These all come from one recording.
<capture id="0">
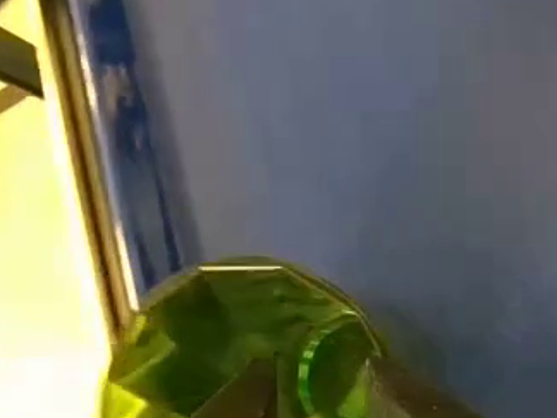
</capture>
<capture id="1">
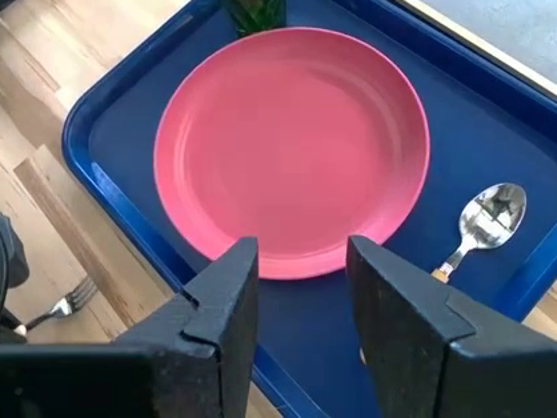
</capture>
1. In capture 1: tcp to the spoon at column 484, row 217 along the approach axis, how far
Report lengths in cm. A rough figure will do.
23 cm
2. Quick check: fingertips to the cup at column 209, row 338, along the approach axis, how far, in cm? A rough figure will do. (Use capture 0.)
5 cm
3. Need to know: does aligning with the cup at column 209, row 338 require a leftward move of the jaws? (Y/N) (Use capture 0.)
Y
